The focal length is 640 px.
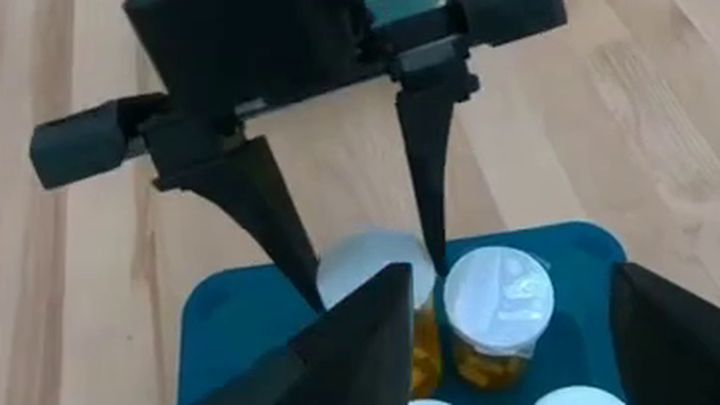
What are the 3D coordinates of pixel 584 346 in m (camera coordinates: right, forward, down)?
(0.110, 0.304, 0.071)

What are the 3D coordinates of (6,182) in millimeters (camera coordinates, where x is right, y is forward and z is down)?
(-203, 402, -12)

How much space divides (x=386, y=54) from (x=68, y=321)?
230mm

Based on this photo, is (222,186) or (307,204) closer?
(222,186)

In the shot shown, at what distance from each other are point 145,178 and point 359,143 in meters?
0.126

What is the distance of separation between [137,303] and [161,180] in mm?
146

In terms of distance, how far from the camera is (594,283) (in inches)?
10.50

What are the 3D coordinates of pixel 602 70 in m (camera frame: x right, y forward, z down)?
(0.162, 0.407, -0.088)

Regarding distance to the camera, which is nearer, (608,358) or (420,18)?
(420,18)

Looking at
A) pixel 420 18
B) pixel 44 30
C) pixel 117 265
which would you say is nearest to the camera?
pixel 420 18

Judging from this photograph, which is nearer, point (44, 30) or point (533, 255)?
point (533, 255)

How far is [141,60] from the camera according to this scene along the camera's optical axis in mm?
450

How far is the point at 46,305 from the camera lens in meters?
0.354

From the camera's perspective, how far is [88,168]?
0.221 meters

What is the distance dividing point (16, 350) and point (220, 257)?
0.104 meters

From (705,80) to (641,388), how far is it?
1.224 ft

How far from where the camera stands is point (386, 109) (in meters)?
0.405

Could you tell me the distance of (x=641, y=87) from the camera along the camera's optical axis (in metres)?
0.395

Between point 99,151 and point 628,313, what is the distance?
17.9cm

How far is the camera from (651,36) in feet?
1.373

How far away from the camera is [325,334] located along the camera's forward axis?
79mm

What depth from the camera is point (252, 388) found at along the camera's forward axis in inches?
2.63

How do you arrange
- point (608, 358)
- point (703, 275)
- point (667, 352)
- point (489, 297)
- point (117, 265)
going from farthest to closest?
point (117, 265), point (703, 275), point (608, 358), point (489, 297), point (667, 352)
